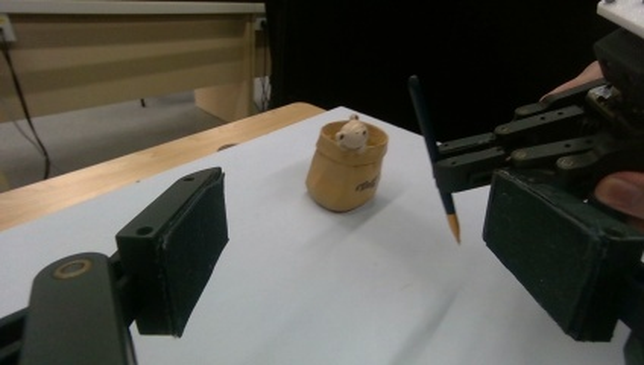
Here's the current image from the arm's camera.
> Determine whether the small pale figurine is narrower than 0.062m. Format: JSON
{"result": true}
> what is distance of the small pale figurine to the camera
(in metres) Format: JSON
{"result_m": 0.307}
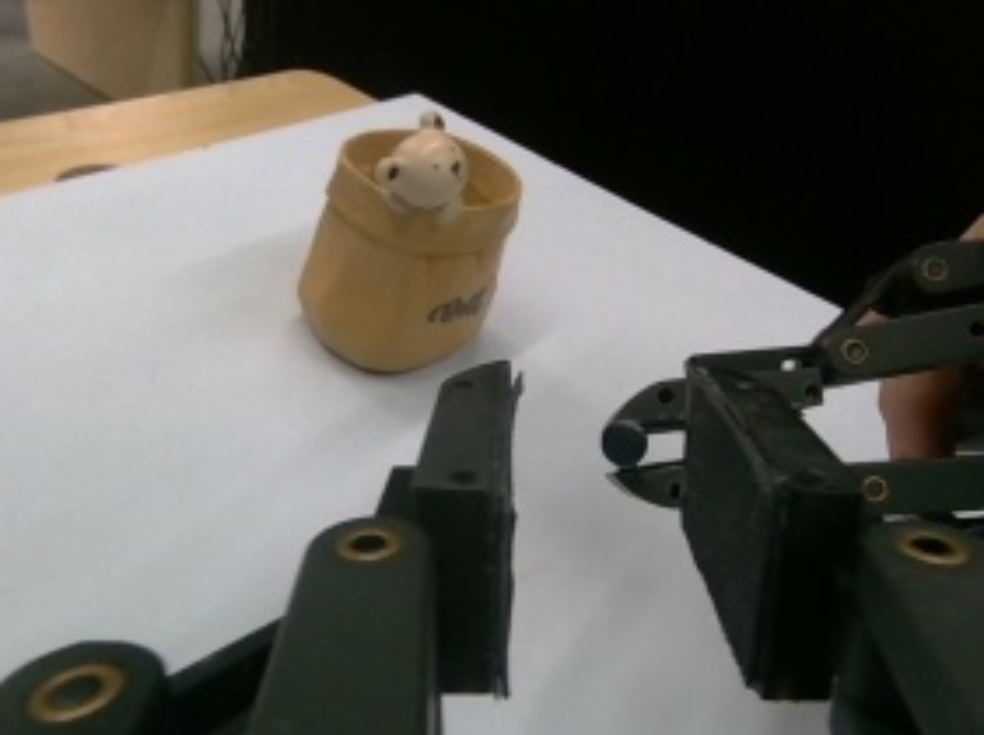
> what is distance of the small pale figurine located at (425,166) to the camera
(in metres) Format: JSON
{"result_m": 0.257}
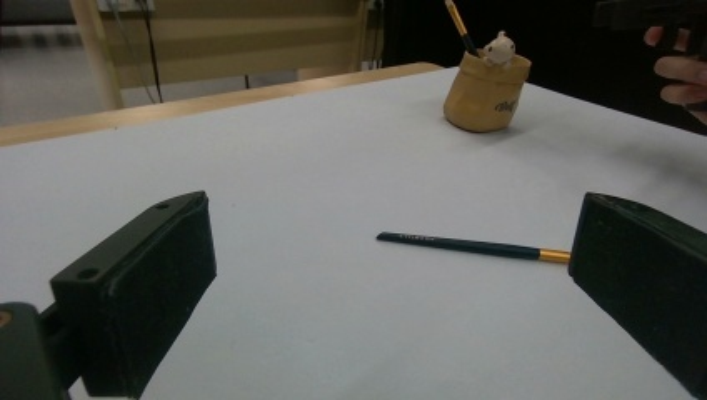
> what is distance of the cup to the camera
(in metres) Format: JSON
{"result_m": 0.386}
